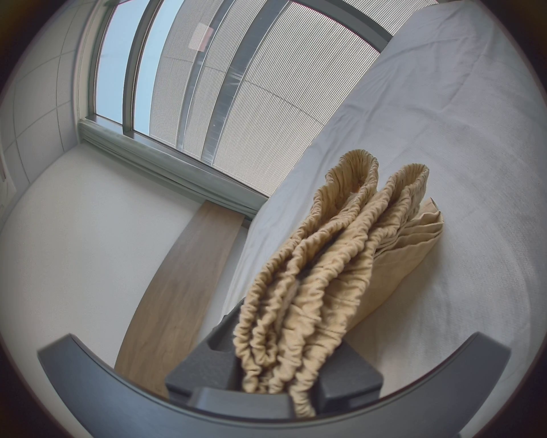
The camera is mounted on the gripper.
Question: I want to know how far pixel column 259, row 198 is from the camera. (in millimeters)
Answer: approximately 1192 mm

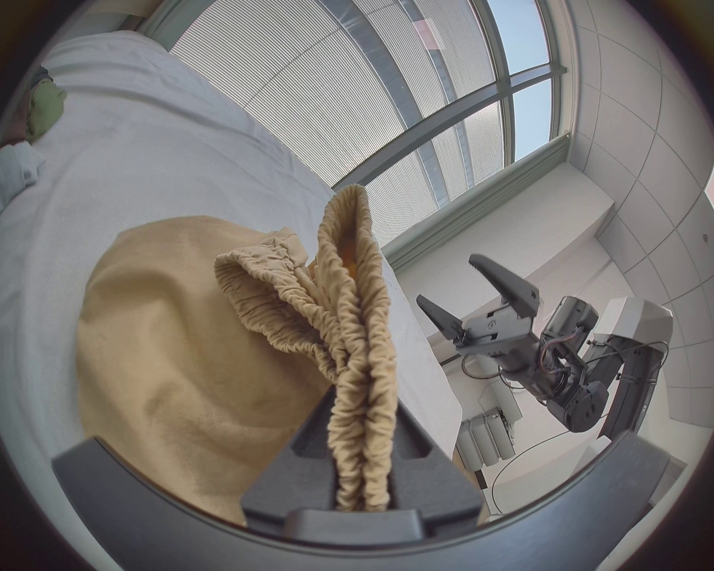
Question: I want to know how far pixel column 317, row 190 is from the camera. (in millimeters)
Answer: approximately 796 mm

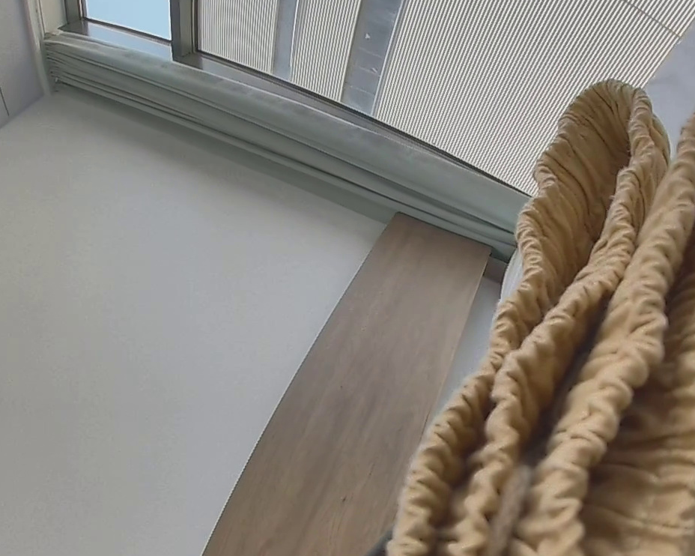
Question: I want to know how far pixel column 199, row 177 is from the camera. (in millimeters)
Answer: approximately 1594 mm

